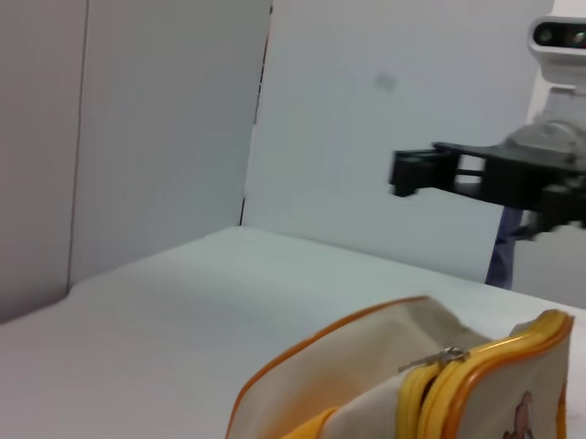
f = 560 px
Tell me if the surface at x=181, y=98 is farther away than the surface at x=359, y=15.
no
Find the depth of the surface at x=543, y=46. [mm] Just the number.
392
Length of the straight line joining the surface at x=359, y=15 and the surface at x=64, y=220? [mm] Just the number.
547
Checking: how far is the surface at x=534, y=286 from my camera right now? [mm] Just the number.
852
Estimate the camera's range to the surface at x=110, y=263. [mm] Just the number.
657
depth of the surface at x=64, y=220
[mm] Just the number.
568
